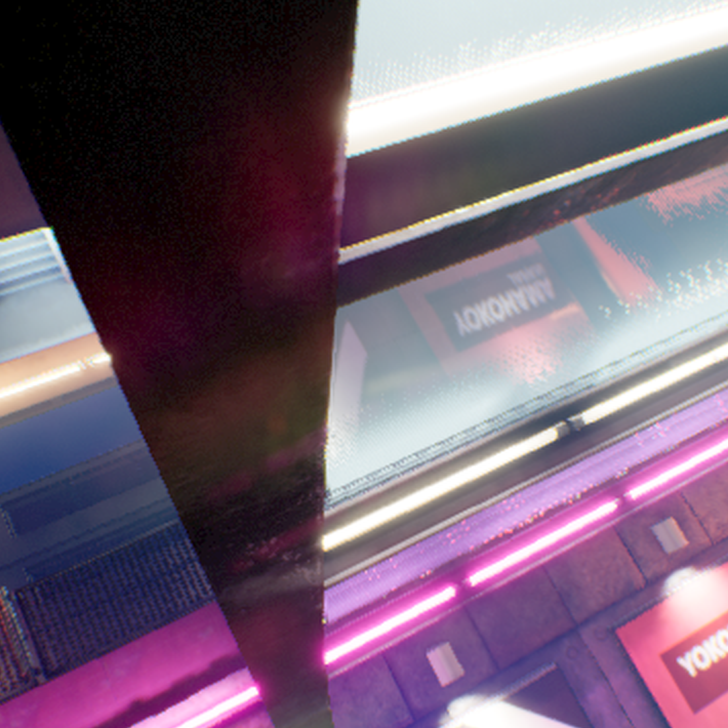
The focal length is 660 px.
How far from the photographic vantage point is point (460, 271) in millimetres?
37097

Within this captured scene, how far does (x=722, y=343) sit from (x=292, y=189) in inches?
215

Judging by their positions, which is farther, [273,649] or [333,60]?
[273,649]

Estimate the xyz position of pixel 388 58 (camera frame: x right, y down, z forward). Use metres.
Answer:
(0.41, -4.85, 11.58)

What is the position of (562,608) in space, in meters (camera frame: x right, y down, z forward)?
(2.56, 3.16, 8.04)

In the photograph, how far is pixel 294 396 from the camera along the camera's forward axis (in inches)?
39.3

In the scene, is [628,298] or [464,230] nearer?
[464,230]

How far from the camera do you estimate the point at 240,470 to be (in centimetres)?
110

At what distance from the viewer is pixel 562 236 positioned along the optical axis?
1510 inches

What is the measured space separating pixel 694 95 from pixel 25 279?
14.5m

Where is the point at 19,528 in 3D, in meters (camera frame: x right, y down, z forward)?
(-14.88, 7.21, 27.70)

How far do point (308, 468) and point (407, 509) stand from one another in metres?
2.89

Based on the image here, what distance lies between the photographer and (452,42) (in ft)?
39.3

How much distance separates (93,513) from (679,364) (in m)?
27.1

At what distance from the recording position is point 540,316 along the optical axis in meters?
36.6

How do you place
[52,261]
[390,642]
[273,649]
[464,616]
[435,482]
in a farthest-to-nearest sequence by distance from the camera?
[52,261]
[464,616]
[390,642]
[435,482]
[273,649]

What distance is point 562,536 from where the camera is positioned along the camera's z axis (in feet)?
24.6

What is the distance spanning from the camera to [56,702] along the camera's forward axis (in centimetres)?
676

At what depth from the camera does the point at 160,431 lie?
0.89 metres

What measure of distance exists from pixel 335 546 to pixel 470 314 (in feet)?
104

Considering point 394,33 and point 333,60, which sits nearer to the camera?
point 333,60

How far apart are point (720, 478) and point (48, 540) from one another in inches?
1021

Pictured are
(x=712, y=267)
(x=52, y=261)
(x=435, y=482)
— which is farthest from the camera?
(x=712, y=267)
